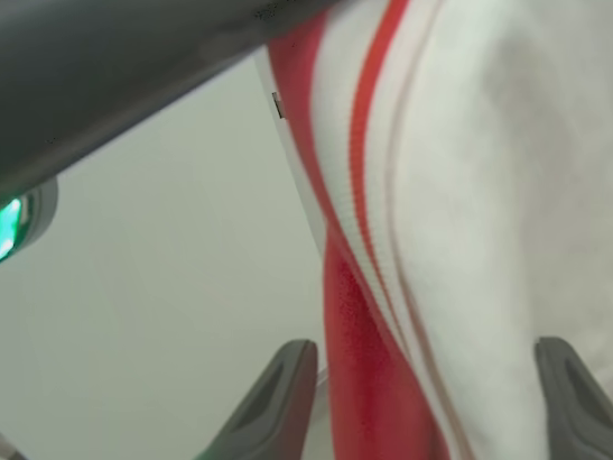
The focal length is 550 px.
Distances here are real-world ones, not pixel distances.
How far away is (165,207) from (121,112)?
2.298 feet

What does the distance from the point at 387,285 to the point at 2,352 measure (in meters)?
0.66

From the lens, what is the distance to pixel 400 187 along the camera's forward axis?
0.09 meters

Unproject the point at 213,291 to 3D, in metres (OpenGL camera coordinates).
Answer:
(-0.127, -0.087, -0.819)

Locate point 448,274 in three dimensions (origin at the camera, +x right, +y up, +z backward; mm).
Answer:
(23, -7, -88)

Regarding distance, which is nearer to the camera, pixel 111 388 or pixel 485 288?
pixel 485 288

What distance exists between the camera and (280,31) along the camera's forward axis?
0.326 feet

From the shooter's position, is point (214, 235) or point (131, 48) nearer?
point (131, 48)

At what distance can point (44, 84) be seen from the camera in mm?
88

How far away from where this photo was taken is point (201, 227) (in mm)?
808

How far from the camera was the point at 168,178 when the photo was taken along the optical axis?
0.78m

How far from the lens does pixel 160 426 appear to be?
2.507 feet

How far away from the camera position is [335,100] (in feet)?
0.32

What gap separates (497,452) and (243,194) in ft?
2.56

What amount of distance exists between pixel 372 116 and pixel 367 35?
1.4 cm

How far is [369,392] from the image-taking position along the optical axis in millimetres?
109

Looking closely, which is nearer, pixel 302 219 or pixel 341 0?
pixel 341 0
